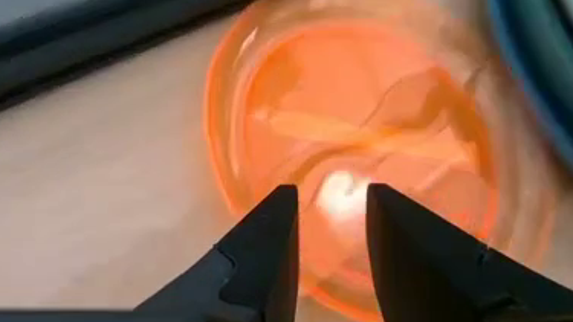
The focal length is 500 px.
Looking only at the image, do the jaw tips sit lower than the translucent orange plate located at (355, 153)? Yes.
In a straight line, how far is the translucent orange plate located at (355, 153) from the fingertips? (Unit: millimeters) It measures 102 millimetres.
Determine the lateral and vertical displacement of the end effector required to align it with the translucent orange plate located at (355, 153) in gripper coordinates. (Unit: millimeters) It's 20 millimetres to the right and 27 millimetres down.
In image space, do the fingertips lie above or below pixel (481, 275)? The fingertips appear above pixel (481, 275) in the image.
